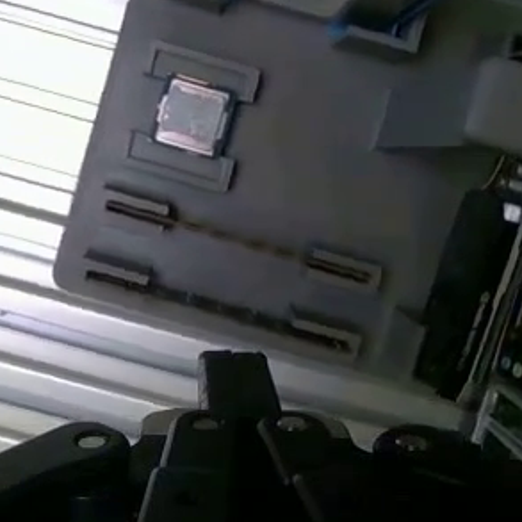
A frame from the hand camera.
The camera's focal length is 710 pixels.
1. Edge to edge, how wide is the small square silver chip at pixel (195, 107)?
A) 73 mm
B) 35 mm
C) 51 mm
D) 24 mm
B) 35 mm
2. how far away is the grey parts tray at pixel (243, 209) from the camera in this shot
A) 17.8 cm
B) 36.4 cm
B) 36.4 cm
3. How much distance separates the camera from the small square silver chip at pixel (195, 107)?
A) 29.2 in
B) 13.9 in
B) 13.9 in
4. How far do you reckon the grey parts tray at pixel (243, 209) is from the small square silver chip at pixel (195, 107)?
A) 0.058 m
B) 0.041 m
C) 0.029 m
A) 0.058 m
